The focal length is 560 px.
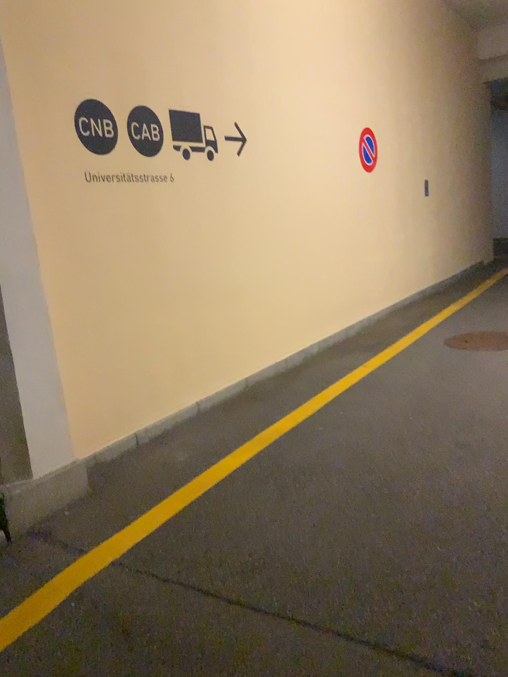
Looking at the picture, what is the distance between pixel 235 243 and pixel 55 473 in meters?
2.39

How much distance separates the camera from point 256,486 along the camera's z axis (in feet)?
9.86

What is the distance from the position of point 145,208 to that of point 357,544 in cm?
254

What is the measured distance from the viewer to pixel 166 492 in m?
3.07

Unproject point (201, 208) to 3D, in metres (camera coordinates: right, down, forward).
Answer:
(-0.39, -0.93, 4.28)

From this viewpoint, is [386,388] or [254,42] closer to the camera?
[386,388]

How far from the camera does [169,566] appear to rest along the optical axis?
242 cm

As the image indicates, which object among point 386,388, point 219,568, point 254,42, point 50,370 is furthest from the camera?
point 254,42

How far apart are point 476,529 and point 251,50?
161 inches

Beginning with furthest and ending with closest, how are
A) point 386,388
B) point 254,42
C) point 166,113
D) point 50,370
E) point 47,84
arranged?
point 254,42 → point 386,388 → point 166,113 → point 47,84 → point 50,370

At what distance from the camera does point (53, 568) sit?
8.20ft

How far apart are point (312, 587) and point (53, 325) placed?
205cm

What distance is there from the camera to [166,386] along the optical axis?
13.3 ft

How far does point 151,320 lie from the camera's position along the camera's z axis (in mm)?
3918

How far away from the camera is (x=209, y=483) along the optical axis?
122 inches

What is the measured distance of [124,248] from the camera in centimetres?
369

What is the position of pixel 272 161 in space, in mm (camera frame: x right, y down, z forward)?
(175, -1507, 4984)

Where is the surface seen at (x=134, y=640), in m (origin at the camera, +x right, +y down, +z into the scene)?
(-0.43, 1.12, 2.03)

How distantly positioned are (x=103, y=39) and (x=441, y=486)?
10.7ft

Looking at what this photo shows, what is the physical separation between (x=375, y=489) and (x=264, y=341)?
2.32 m

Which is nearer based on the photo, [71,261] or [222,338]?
[71,261]

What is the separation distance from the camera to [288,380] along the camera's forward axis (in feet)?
15.8
